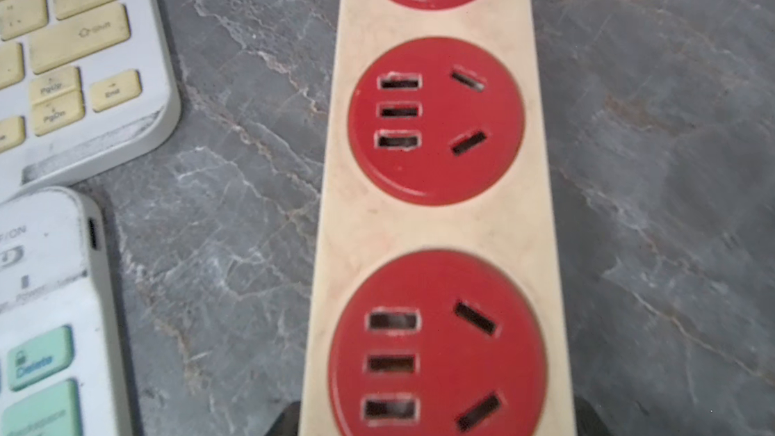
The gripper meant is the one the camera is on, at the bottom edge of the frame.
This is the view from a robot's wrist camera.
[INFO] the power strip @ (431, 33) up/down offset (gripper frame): 6 cm up
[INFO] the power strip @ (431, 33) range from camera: 11 cm
